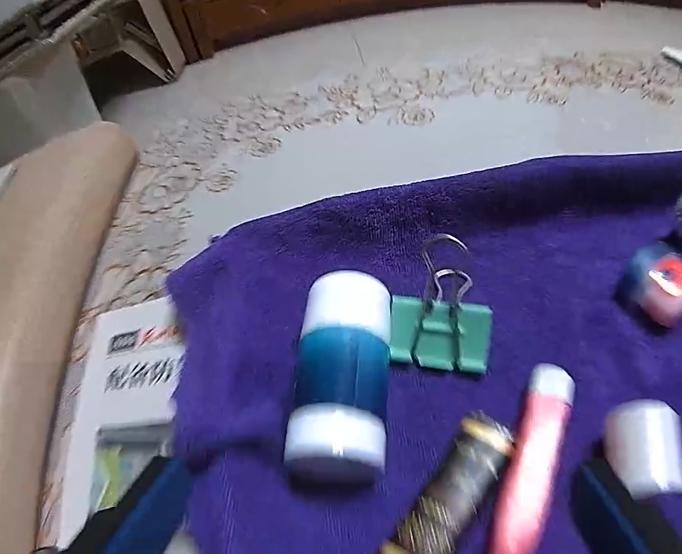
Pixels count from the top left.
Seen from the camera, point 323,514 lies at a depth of 0.158m.
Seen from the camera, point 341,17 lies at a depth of 1.721m.
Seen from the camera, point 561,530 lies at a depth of 0.135m.
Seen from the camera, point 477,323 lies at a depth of 0.181m.
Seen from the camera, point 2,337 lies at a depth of 0.215m.
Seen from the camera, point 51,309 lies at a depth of 0.248m.
